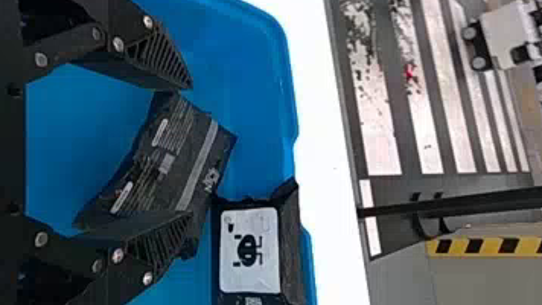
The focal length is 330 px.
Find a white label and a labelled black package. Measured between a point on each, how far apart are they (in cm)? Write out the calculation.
White label: pixel (250, 224), depth ~ 26.7 cm
Labelled black package: pixel (258, 284), depth ~ 25.7 cm
Offset across the image ~ 4.5 cm
Depth offset = 26.7 - 25.7 = 1.0 cm
Total distance = sqrt(offset across the image**2 + depth offset**2) = sqrt(4.5**2 + 1.0**2) = 4.6 cm
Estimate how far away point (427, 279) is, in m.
2.135
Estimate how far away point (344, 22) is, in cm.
211.2
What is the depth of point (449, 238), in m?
2.175
